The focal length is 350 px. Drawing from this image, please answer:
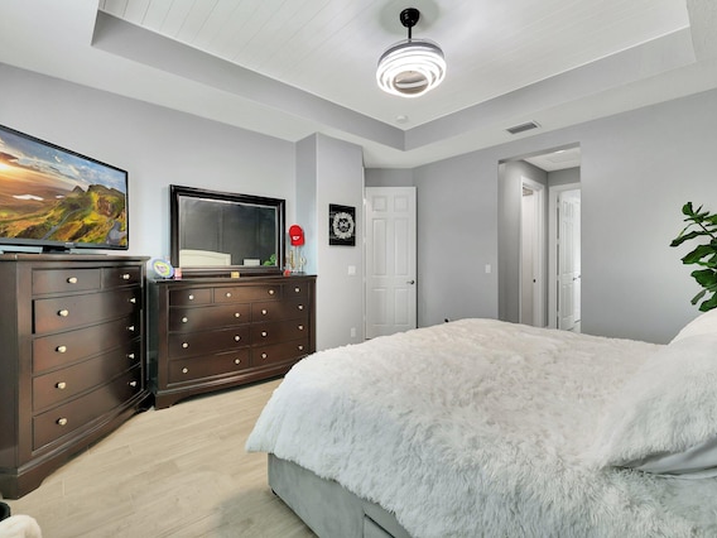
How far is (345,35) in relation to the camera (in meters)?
2.58

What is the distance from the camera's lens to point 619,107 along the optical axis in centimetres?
320

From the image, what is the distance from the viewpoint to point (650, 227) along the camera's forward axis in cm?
317

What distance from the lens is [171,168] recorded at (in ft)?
10.8

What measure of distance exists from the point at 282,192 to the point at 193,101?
1.25m

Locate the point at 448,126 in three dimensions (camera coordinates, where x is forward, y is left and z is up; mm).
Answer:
(3953, -1012, 1592)

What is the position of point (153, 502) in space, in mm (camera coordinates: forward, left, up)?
(1721, 994, -1129)

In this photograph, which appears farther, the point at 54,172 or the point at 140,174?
the point at 140,174

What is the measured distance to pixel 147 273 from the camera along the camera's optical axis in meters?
3.11

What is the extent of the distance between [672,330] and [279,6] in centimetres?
403

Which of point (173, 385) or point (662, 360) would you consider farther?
point (173, 385)

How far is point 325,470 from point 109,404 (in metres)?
1.90

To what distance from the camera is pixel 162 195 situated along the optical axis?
3241 millimetres

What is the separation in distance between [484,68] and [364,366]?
280cm

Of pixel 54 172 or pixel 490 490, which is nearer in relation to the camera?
pixel 490 490

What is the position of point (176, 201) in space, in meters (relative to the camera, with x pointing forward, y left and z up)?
(3.25, 1.67, 0.62)

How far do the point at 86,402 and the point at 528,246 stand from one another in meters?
5.34

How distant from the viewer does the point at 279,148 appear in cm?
404

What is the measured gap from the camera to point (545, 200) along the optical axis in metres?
5.49

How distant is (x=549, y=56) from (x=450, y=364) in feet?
8.91

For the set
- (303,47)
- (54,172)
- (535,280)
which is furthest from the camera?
(535,280)

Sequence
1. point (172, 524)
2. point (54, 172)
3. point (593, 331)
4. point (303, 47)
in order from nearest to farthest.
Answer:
1. point (172, 524)
2. point (54, 172)
3. point (303, 47)
4. point (593, 331)

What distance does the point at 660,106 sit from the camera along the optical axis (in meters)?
3.09
